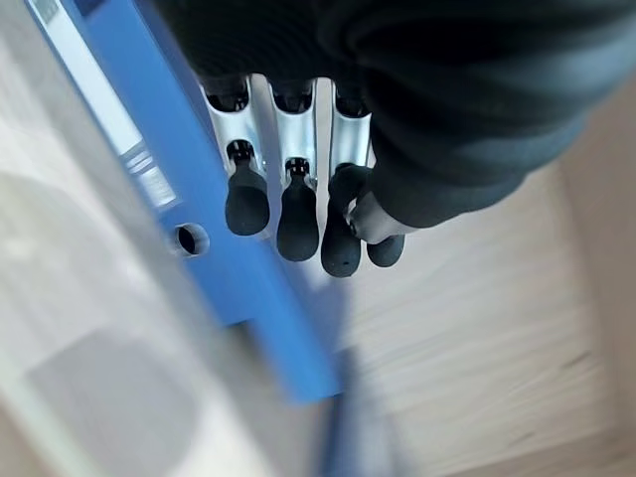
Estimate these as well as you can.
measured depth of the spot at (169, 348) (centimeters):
19
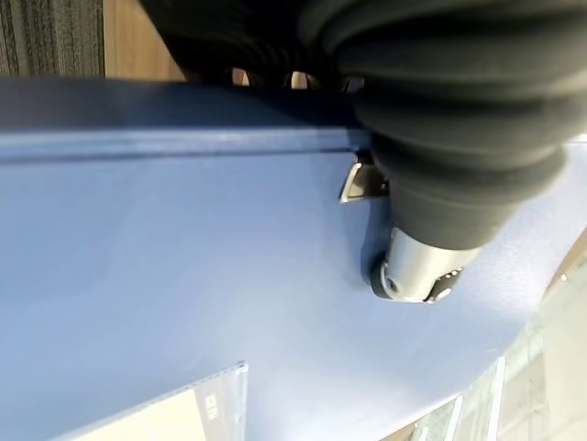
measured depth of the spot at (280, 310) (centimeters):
9
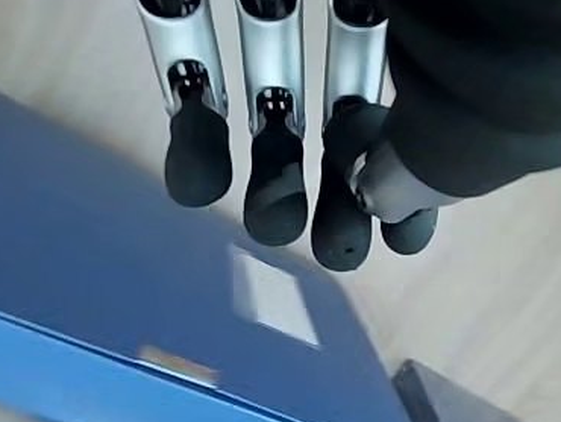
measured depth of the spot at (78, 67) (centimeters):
38
